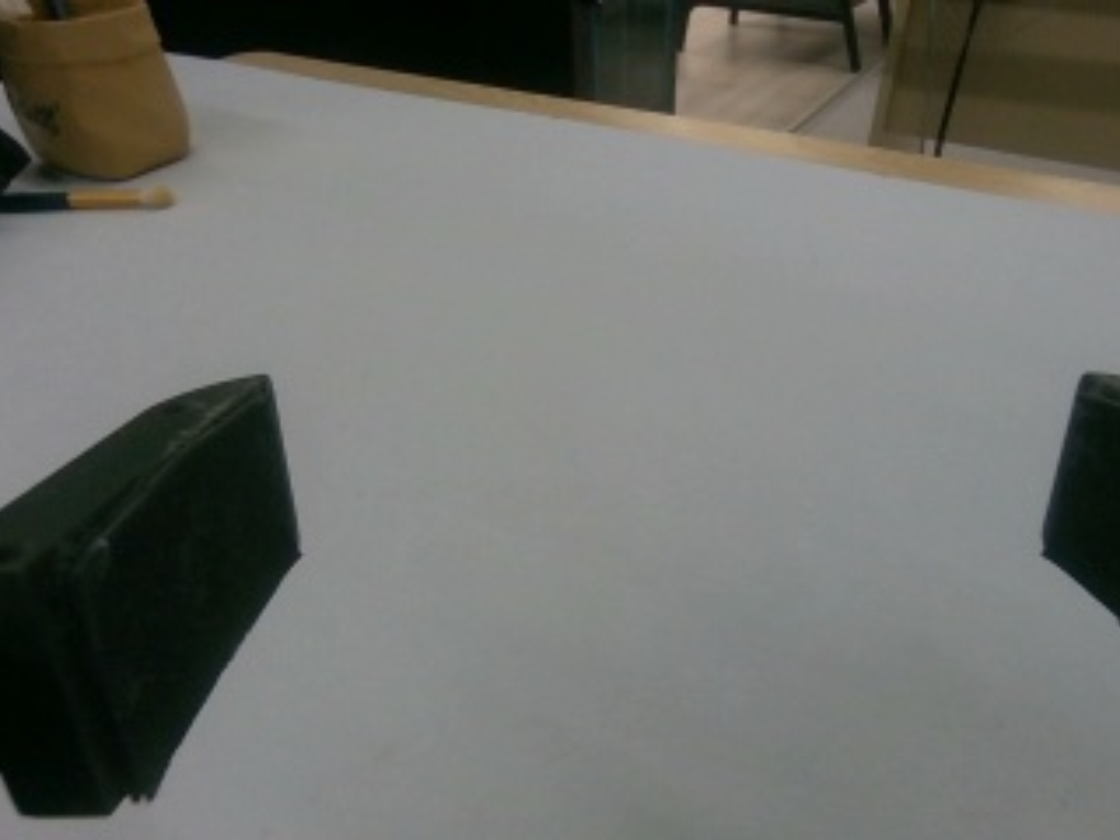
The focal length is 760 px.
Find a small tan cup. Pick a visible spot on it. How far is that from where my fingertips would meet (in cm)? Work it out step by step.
Where the fingertips would meet: at (675, 464), depth ~ 11.2 cm
Small tan cup: at (89, 78), depth ~ 37.0 cm
Forward = object depth - fingertip depth = 37.0 - 11.2 = 25.8 cm
Right of the fingertips ~ -26.6 cm
Down from the fingertips ~ -17.4 cm
Straight-line distance = sqrt(forward**2 + right**2 + down**2) = sqrt(25.8**2 + (-26.6)**2 + (-17.4)**2) = 40.9 cm
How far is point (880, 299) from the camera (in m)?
0.297
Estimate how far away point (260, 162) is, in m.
0.418
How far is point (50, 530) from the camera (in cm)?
5.7
